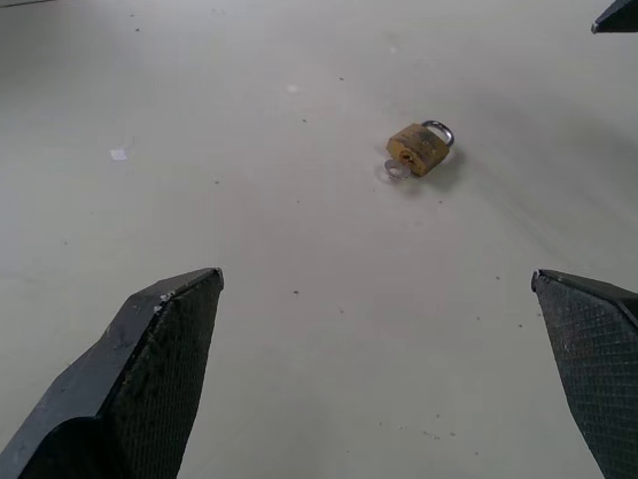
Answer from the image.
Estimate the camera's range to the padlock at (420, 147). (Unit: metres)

0.220 metres

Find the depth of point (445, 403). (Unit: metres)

0.141 metres

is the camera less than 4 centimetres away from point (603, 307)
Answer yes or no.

no

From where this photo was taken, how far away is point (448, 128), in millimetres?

245 millimetres

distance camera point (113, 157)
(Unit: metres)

0.176 metres

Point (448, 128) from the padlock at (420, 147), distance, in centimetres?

3.6 centimetres

